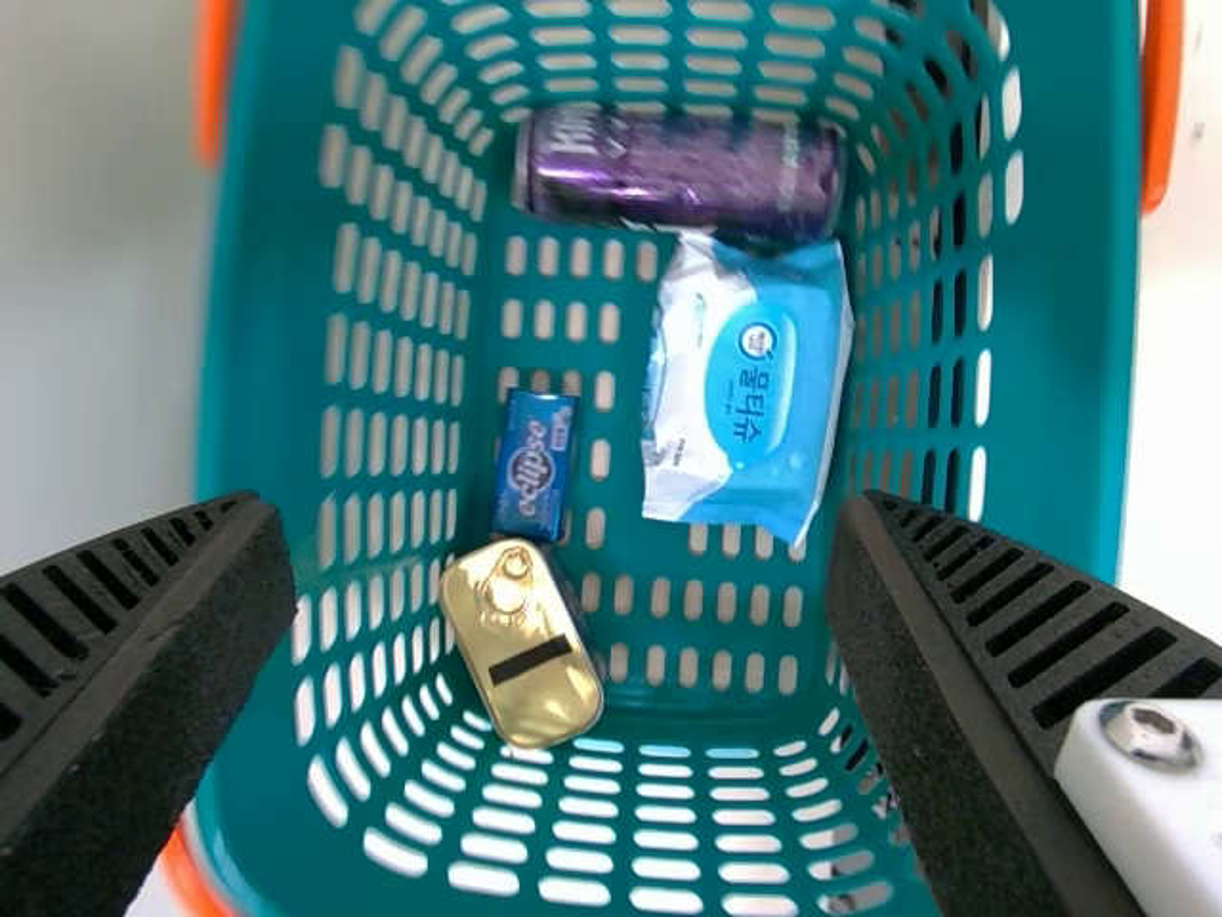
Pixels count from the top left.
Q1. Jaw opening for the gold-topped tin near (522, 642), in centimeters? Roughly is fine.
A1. 5 centimeters

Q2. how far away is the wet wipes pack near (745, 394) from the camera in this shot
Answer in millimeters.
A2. 367 millimeters

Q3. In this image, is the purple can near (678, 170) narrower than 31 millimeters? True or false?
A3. false

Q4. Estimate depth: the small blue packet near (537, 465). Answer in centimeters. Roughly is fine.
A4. 38 centimeters

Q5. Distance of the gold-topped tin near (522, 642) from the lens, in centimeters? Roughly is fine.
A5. 36 centimeters

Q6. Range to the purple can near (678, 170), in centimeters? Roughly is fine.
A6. 36 centimeters

